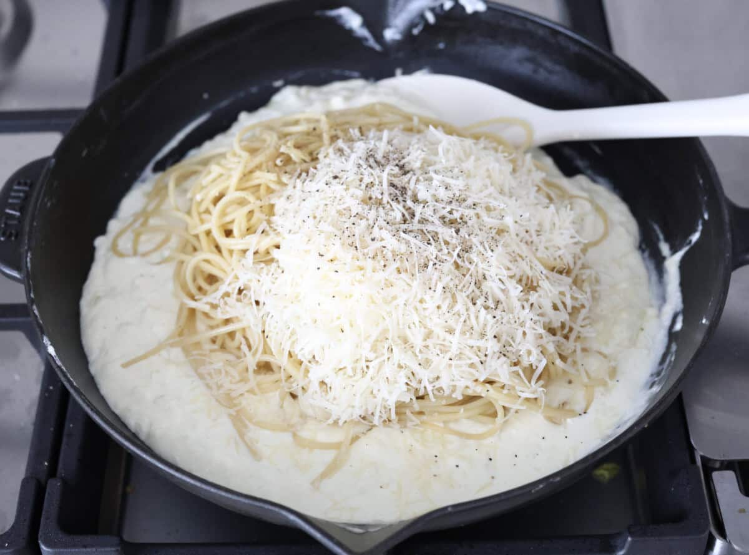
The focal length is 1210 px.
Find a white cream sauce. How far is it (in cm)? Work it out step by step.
Pixel: (382, 453)
Edge pixels: (90, 363), (643, 385)
Apparent size = √((643 - 90)² + (385 - 363)²) = 553 px
True size ≈ 21.2 cm
Distance from the camera = focal length × true size / apparent size = 1210 × 21.2 / 553 = 46.4 cm
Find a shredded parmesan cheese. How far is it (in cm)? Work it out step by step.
Pixel: (416, 274)
Edge pixels: (213, 299), (581, 257)
Apparent size = √((581 - 213)² + (299 - 257)²) = 370 px
True size ≈ 14.2 cm
Distance from the camera = focal length × true size / apparent size = 1210 × 14.2 / 370 = 46.4 cm
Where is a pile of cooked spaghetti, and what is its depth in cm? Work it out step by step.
Pixel: (250, 275)
Edge pixels: (119, 231), (587, 320)
Apparent size = √((587 - 119)² + (320 - 231)²) = 476 px
True size ≈ 18.7 cm
Distance from the camera = focal length × true size / apparent size = 1210 × 18.7 / 476 = 47.5 cm
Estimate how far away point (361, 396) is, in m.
0.455
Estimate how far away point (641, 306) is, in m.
0.503
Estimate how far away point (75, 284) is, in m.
0.506
